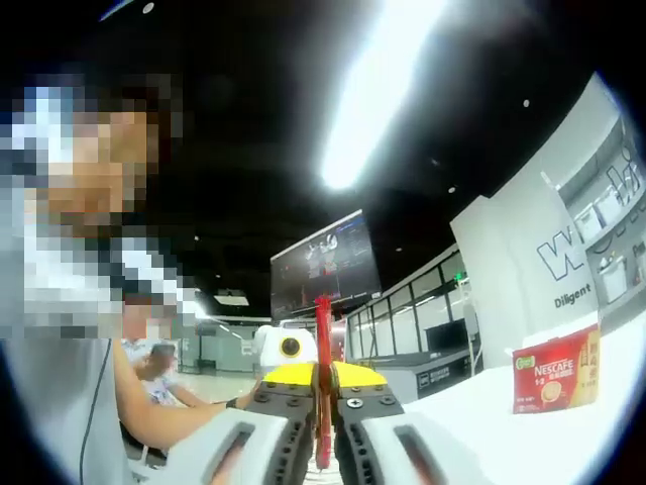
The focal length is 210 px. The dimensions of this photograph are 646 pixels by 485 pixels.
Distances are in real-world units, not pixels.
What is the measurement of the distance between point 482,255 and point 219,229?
3592 mm

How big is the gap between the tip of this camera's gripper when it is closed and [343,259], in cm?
70.0

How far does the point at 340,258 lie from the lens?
2.733 ft

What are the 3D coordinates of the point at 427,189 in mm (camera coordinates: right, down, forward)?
(1266, -889, 2296)

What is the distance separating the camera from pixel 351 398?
72mm

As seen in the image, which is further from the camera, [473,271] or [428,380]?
[473,271]

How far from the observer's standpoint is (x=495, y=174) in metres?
1.930

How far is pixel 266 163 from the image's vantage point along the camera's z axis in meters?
1.949

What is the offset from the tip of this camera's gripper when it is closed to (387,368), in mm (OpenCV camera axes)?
(767, 1260, 2205)

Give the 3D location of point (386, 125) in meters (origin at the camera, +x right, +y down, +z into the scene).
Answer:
(0.566, -1.244, 1.606)

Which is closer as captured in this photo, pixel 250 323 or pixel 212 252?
pixel 212 252

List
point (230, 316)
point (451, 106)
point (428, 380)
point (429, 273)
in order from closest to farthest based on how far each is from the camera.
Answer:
point (451, 106) < point (428, 380) < point (429, 273) < point (230, 316)

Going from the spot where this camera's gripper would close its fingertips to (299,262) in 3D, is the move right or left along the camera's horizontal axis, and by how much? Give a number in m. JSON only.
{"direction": "left", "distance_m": 0.127}

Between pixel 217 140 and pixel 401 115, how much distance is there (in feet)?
5.661

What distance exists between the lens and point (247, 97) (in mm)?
1298

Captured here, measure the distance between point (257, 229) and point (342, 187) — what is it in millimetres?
1323

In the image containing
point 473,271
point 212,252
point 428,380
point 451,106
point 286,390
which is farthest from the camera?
point 212,252

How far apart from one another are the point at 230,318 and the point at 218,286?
3.448 feet

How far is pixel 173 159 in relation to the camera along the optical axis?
1656 mm

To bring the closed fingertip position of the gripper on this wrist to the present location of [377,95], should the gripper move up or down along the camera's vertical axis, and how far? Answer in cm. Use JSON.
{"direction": "up", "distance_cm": 130.8}

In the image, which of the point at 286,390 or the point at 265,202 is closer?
the point at 286,390

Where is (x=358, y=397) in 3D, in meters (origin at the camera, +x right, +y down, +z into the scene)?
(0.014, 0.054, 0.072)

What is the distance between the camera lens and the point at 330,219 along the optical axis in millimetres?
2770

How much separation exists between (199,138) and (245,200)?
974mm

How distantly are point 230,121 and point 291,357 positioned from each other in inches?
78.99

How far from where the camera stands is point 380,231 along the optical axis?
3.046m

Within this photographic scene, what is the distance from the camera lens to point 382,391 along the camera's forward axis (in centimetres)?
7.3
